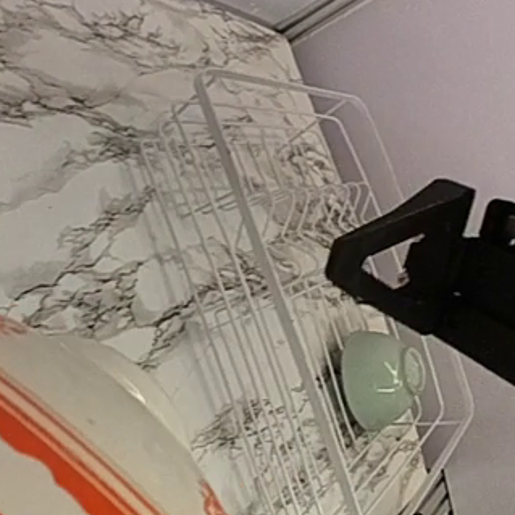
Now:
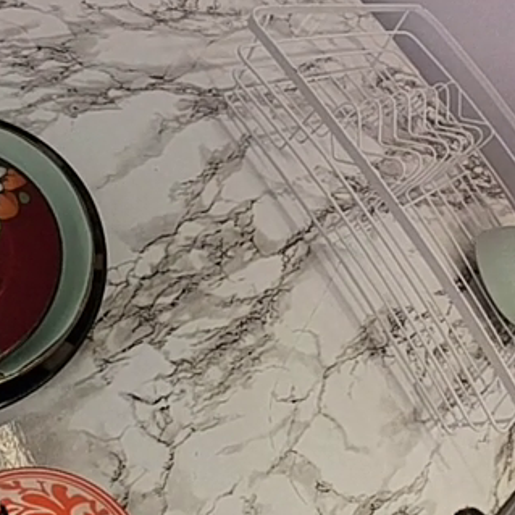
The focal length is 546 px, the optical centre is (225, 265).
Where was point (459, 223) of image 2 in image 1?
[330, 320]
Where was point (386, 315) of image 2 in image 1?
[243, 406]
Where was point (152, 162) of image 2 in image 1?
[49, 197]
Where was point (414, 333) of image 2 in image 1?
[265, 427]
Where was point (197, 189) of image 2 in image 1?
[87, 239]
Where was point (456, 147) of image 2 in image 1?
hidden
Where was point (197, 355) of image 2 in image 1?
hidden
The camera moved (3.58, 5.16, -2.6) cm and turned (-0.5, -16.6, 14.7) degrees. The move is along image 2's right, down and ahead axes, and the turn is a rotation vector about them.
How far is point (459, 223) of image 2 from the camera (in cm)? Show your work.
Same point in image 1: (330, 320)
Lens distortion: too large to triangulate
Estimated depth ~ 59.2 cm
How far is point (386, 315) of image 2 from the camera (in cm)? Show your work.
Same point in image 1: (243, 406)
Lens distortion: too large to triangulate
Estimated depth ~ 47.5 cm
